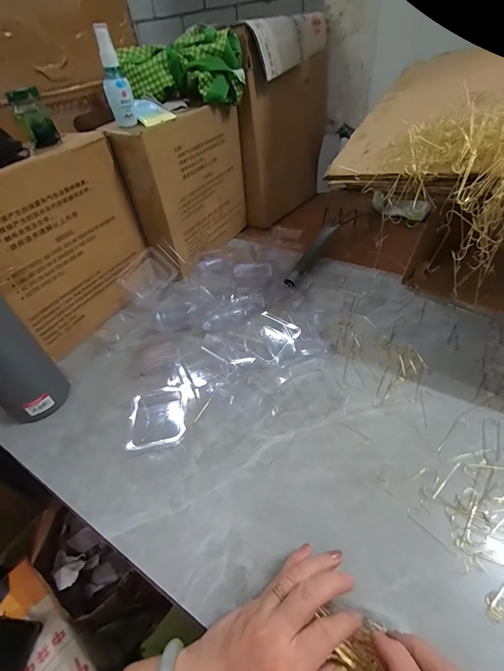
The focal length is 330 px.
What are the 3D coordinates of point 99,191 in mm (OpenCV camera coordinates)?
(-250, -236, 533)

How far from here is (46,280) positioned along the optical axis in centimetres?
50.1

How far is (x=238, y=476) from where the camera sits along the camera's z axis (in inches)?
14.94

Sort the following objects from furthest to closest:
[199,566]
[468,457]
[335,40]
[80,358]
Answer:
[335,40], [80,358], [468,457], [199,566]

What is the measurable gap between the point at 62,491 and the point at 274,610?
0.279m

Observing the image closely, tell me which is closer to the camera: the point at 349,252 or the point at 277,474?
the point at 277,474

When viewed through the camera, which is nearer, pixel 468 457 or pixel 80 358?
pixel 468 457

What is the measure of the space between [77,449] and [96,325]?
0.251 m

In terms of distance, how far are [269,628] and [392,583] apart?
0.407 feet

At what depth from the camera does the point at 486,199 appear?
334mm

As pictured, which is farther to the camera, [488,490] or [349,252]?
[349,252]

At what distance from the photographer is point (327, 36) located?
0.805 metres

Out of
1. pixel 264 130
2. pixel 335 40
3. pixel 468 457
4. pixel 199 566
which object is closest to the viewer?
pixel 199 566

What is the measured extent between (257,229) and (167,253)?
0.316 m

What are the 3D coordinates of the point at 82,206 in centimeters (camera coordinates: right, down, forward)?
(-26.9, -20.5, 51.8)

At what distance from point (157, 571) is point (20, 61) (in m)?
0.851

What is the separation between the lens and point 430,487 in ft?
1.146

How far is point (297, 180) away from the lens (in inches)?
34.99

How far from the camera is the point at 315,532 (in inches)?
13.08

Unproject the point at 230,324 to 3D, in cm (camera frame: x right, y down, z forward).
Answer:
(-3.7, -2.0, 55.8)

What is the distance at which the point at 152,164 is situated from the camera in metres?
0.522

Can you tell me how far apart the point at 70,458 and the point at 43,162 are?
40.4cm

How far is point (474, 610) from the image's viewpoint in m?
0.276
